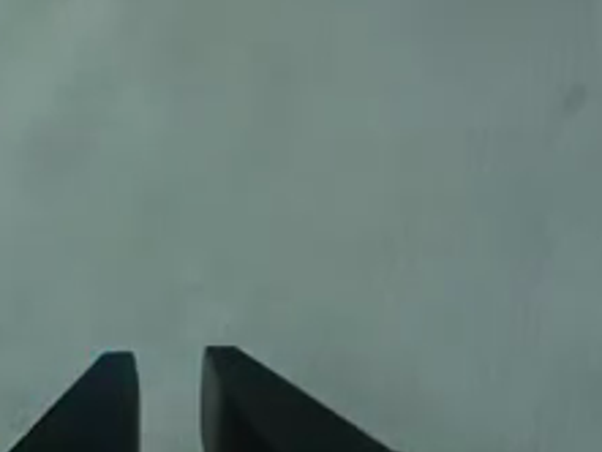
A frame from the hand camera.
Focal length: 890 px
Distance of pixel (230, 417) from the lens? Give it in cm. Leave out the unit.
8.9
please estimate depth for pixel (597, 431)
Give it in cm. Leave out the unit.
15.1
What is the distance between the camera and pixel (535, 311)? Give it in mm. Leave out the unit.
157
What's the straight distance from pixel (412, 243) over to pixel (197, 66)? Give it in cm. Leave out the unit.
5.4
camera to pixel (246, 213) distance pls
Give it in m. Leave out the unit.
0.166
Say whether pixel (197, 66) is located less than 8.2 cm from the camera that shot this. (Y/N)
N
